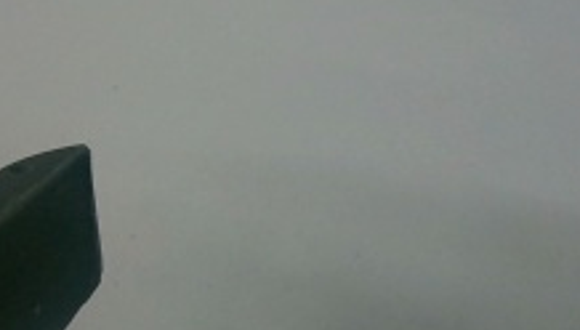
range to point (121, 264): 0.161 m
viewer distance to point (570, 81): 0.172 m
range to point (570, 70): 0.175 m
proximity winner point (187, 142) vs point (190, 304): point (190, 304)
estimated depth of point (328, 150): 0.172 m
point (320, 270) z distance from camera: 0.151 m
